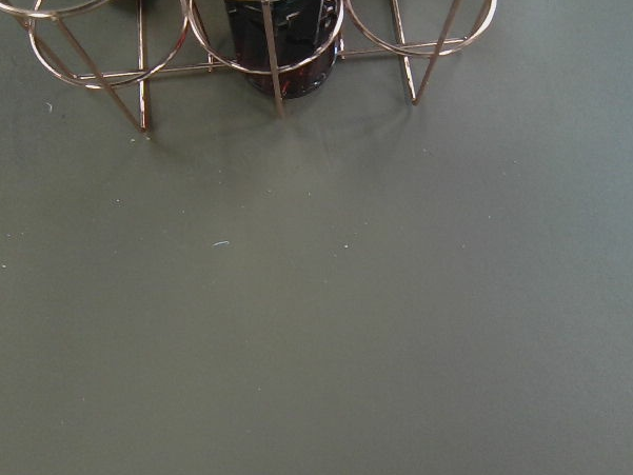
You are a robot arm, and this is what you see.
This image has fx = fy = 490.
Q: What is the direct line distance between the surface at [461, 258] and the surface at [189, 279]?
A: about 16.9 centimetres
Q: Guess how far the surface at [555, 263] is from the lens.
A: about 30.3 centimetres
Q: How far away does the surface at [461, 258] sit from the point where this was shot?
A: about 30.4 centimetres
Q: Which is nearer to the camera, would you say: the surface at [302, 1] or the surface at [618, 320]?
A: the surface at [302, 1]
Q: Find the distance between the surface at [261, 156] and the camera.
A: about 31.9 centimetres
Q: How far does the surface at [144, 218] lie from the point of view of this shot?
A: about 30.9 centimetres
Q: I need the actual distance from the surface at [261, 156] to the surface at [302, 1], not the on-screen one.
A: about 10.8 centimetres
